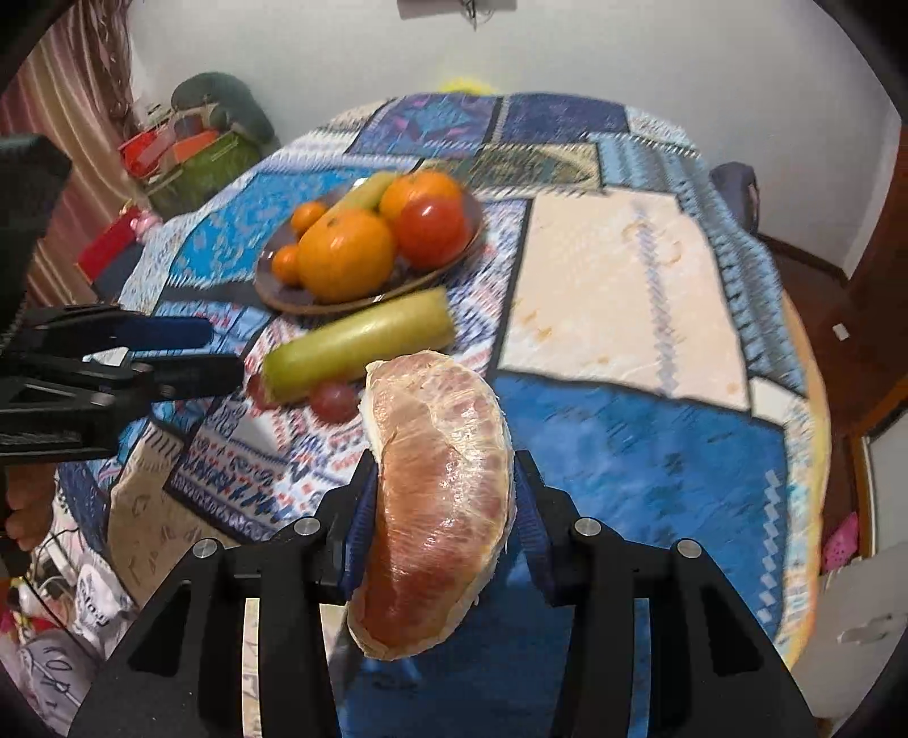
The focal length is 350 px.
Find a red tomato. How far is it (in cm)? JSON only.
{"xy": [430, 229], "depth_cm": 20.0}
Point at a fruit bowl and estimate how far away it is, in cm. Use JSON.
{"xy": [298, 301], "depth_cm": 23.6}
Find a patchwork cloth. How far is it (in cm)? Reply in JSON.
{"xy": [625, 321], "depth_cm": 20.0}
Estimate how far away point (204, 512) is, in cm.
15.3
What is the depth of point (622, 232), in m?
0.247
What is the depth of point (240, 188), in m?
0.427
